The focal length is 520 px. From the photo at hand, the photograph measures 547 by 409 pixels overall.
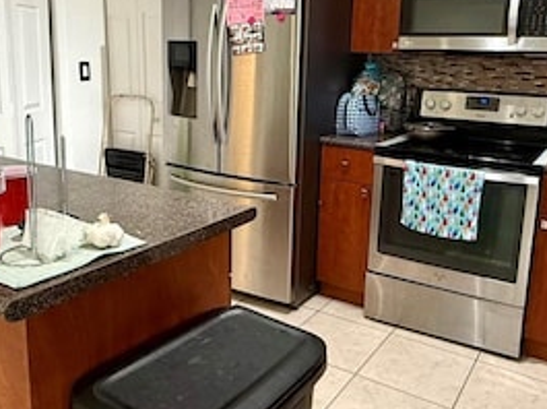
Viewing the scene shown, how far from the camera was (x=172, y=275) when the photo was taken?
1307 millimetres

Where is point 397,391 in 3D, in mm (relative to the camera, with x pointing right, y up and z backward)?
(524, -755, -2218)

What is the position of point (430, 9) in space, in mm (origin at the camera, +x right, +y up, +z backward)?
(785, 976, -2438)

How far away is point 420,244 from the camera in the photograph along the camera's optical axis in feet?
8.27

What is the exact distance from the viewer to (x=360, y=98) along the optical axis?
9.06 ft

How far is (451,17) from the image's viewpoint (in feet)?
7.84

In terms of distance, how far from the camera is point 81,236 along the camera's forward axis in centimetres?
116

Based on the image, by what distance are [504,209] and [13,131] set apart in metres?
2.69

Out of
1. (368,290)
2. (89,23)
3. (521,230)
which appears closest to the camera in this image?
(521,230)

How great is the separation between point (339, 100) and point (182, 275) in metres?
1.76

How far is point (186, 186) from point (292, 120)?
2.69 feet

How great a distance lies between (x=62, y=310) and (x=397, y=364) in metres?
1.72

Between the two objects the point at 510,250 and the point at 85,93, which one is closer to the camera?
the point at 510,250

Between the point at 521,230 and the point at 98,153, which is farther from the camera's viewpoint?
the point at 98,153

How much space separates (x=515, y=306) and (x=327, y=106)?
1330mm

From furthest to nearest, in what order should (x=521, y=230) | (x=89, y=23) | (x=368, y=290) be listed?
(x=89, y=23)
(x=368, y=290)
(x=521, y=230)

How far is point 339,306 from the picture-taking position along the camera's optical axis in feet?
9.61

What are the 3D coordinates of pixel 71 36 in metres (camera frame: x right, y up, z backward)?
(-1.25, 1.07, -3.23)

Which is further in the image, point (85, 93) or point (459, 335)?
point (85, 93)

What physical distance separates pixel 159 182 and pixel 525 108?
2.20 meters

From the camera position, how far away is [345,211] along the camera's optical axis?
9.05 feet

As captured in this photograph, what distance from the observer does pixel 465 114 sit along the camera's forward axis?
2.76m

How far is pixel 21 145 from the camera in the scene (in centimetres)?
318
